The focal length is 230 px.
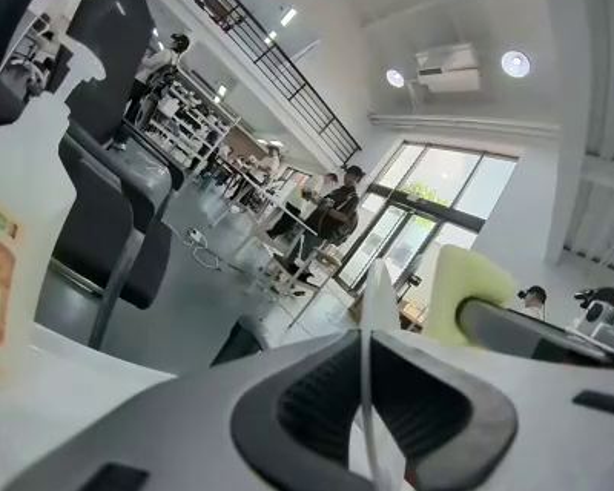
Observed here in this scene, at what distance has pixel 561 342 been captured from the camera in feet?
0.27

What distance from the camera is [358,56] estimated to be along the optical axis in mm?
4908

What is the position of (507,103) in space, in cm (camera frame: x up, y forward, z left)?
(295.9, 311.5, -405.4)

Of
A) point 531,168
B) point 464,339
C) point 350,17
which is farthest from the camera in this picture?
point 350,17

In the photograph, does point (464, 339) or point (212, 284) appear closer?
point (464, 339)

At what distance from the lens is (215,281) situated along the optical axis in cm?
182.8

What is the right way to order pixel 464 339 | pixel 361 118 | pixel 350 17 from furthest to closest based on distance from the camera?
pixel 361 118, pixel 350 17, pixel 464 339

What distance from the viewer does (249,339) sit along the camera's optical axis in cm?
26.2

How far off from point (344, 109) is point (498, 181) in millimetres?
4434

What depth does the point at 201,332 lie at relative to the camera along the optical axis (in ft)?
4.13

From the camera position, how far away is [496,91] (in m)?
3.09

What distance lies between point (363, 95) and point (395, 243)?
4.40 meters

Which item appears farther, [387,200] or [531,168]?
[387,200]

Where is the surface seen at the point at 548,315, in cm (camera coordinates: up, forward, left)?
(-106.5, 200.7, -309.7)

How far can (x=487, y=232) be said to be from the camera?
304.9 centimetres

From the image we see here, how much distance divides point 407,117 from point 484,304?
250.65 inches

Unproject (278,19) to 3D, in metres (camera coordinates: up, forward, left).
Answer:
(5.174, 4.046, 0.974)

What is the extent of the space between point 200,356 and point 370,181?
5.68m

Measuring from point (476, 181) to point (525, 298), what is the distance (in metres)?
2.64

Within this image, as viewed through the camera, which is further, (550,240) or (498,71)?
(498,71)

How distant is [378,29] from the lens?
397.7 centimetres

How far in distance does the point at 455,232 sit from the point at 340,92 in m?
4.72

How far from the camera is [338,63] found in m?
4.96
